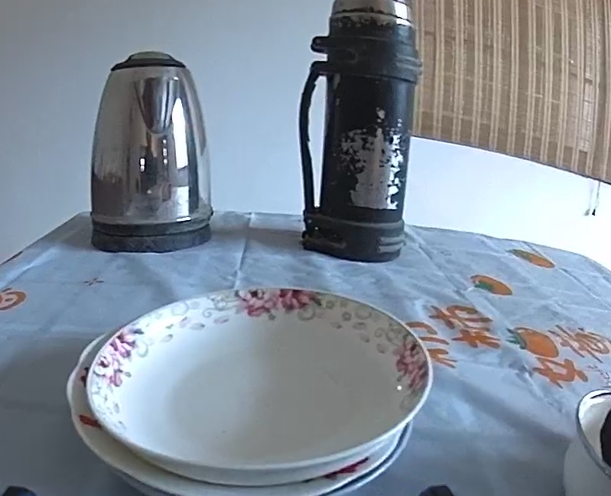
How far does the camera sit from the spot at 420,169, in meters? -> 1.870 m
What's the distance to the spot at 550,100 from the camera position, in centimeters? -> 180.5 cm
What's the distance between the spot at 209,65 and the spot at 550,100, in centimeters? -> 143.0 cm
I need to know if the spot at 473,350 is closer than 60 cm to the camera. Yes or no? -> Yes
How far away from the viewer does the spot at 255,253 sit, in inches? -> 21.9 in
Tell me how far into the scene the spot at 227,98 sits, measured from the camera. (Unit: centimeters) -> 175.0 cm
